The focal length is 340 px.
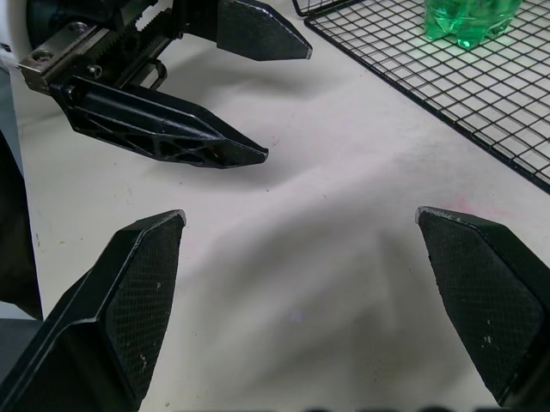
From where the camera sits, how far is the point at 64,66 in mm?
114

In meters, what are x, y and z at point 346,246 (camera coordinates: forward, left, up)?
(0.157, -0.035, -0.019)

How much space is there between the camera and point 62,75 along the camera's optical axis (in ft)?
0.37

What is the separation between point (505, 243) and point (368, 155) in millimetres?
126

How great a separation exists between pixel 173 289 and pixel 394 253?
0.333 feet

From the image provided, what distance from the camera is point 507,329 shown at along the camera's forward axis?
6.5cm

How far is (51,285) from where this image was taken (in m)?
0.17

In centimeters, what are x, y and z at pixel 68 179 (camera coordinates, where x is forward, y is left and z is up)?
(21.3, 12.8, 1.6)

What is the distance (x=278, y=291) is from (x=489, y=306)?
0.09 metres

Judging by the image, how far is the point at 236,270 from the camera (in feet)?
0.51

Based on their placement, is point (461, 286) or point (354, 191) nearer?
point (461, 286)

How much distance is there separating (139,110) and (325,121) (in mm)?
127

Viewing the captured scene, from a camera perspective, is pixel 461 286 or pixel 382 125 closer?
pixel 461 286

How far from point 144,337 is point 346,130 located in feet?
0.56

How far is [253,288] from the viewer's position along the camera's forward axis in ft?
0.49

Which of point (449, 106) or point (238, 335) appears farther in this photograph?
point (449, 106)

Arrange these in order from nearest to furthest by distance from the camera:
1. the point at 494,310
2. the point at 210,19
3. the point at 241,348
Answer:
1. the point at 494,310
2. the point at 241,348
3. the point at 210,19

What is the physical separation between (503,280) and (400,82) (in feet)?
0.64

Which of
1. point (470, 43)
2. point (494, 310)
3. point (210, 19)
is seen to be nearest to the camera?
point (494, 310)

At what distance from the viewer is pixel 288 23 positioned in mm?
167

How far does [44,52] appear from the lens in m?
0.11

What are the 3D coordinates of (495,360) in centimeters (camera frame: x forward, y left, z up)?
(6.9, -4.6, -3.2)

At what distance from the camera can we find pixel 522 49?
23.6 centimetres
